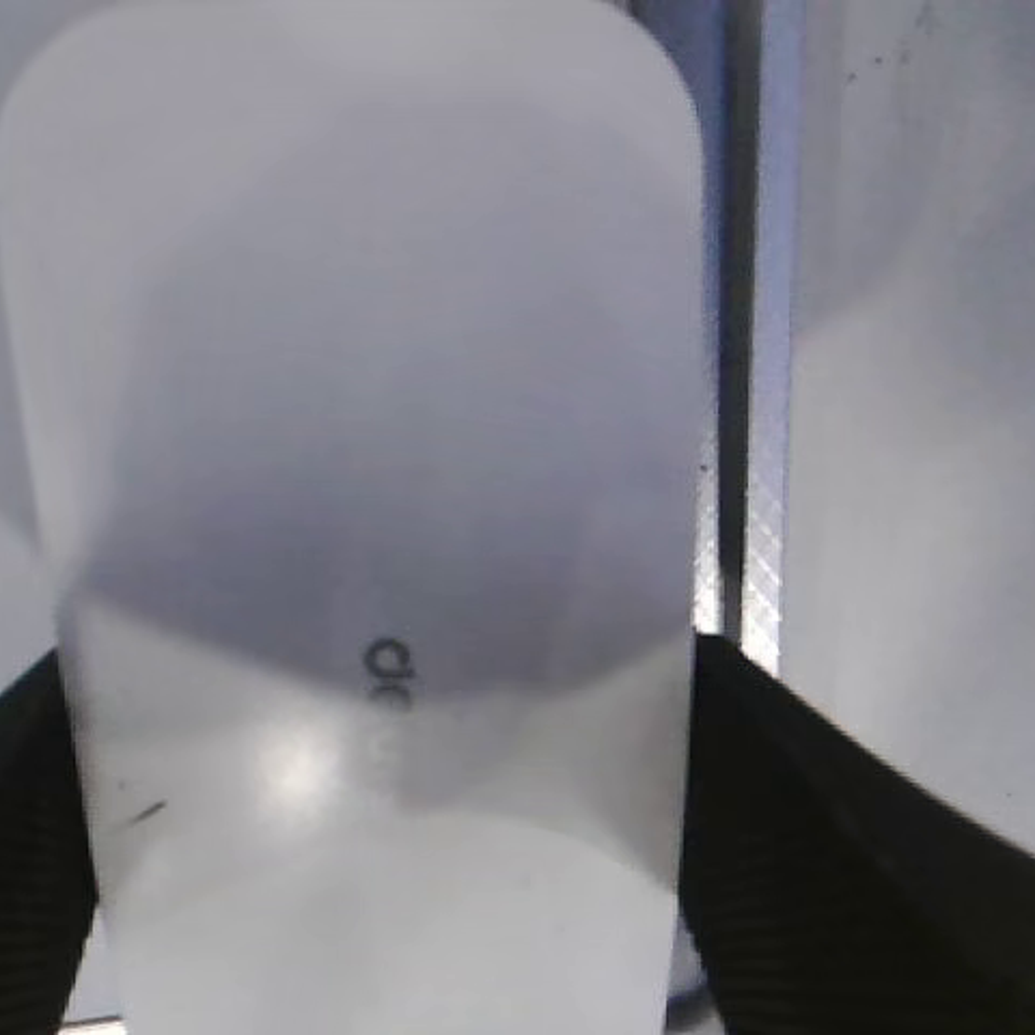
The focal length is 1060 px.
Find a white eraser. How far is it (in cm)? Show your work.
Position in the image: (350, 432)
Opposite edges: (39, 517), (695, 517)
Size in the image = 695 − 39 = 656 px
Real size ≈ 6.0 cm
Distance from the camera = focal length × real size / size in the image = 1060 × 6.0 / 656 = 9.7 cm
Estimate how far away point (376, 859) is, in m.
0.107
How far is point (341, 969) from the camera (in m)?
0.113
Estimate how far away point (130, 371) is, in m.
0.091
